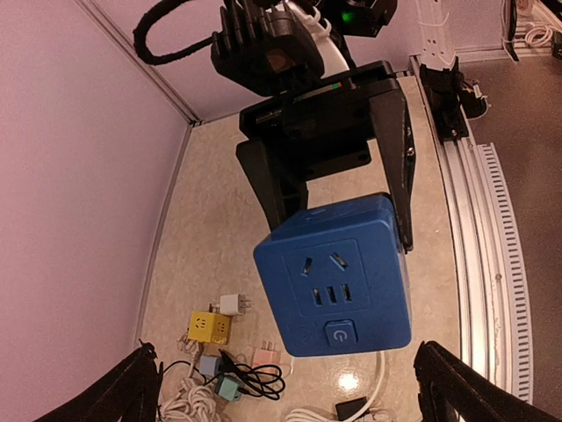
* **distance from camera to pixel column 291, row 185:** 19.9 centimeters.
* **farthest of pixel column 94, row 142 and pixel column 383, row 386:** Pixel column 94, row 142.
* **pixel column 372, row 112 z distance from camera:** 15.1 centimeters.
